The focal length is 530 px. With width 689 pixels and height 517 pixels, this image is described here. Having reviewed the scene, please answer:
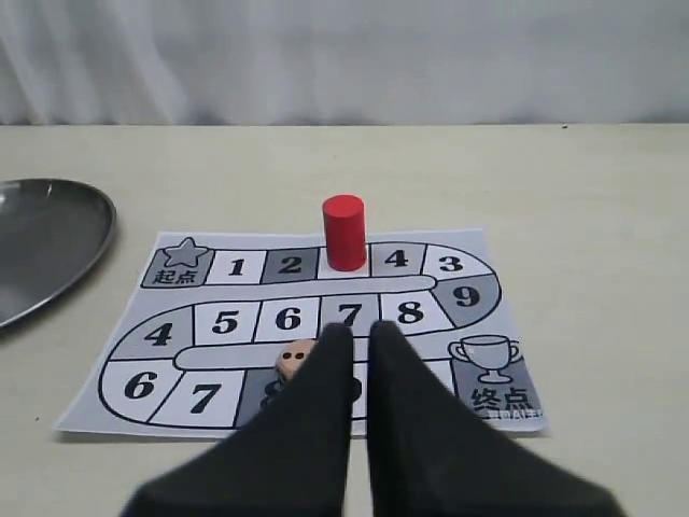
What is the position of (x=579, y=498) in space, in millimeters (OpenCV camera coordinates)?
(24, 26, 53)

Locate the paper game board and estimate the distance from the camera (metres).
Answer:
[491, 357], 0.355 metres

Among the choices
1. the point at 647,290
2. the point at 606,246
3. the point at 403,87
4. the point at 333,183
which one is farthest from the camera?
the point at 403,87

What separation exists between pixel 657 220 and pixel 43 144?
704mm

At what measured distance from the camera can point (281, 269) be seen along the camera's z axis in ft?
1.470

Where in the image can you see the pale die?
[296, 357]

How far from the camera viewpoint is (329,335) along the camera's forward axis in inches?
4.30

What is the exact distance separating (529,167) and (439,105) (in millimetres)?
152

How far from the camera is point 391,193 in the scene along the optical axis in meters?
0.542

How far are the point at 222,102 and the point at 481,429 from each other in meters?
0.680

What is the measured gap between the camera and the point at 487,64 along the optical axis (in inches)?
24.51

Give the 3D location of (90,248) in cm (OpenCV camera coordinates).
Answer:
(-22.7, 1.1, 48.1)

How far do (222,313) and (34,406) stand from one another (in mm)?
133

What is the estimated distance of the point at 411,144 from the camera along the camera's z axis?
2.066ft

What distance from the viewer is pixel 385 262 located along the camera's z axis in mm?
446

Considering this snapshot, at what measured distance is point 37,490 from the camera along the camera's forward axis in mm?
299

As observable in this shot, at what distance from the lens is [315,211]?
521 mm

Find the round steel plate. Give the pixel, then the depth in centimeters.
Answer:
[43,237], 50.6 centimeters

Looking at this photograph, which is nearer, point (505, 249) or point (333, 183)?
point (505, 249)

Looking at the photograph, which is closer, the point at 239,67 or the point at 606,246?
the point at 606,246
